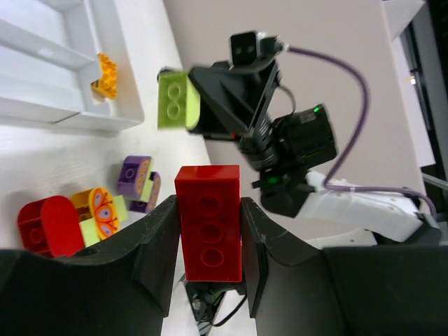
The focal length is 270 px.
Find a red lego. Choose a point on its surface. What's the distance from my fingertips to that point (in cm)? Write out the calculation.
Where the fingertips would meet: pixel (214, 201), depth ≈ 14.9 cm
Red lego: pixel (207, 189), depth ≈ 13.1 cm
Forward = object depth − fingertip depth = 13.1 − 14.9 = -1.8 cm
Right of the fingertips ≈ -0.3 cm
Down from the fingertips ≈ -0.8 cm
Straight-line distance = √(forward² + right² + down²) = √((-1.8)² + (-0.3)² + (-0.8)²) = 2.0 cm
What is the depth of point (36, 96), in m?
0.294
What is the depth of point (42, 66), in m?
0.310
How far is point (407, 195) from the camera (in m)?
0.431
